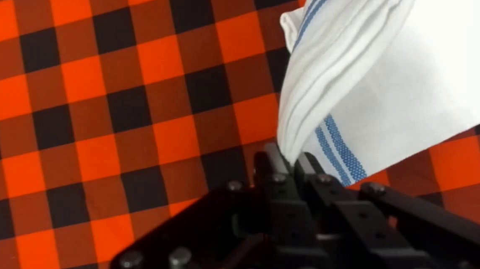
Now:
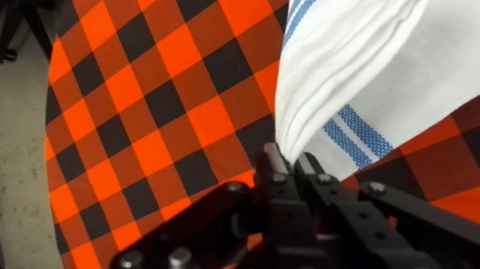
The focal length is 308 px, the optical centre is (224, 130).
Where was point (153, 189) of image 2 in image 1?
[14, 214]
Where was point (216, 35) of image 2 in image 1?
[127, 78]
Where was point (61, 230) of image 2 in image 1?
out of view
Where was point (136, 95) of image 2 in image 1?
[23, 109]
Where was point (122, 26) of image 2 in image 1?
[28, 34]
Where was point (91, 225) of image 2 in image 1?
out of view
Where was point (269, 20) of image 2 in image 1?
[180, 81]
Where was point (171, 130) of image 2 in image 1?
[53, 156]
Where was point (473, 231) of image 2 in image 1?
on the gripper
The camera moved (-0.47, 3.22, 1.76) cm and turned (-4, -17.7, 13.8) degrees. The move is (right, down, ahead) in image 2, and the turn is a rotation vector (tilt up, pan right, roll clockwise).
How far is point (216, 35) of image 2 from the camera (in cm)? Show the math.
Match in image 1: (127, 78)
Lens distortion: small
Without the rotation = (127, 78) rotated by (4, 17.7, -13.8) degrees = (212, 72)
Parallax in y = 72 - 35 = 37 px
Pixels from centre = 72 - 130 = -58 px
Depth = (focal length * move down - pixels from centre * move ahead) / parallax = (308 * 3.22 - (-58) * 1.76) / 37 = (991.76 - (-102.08)) / 37 = 1093.84 / 37 = 29.6 cm
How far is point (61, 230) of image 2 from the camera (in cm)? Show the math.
Match in image 1: out of view, so can't triangulate
Depth by eye ≈ 42.5 cm
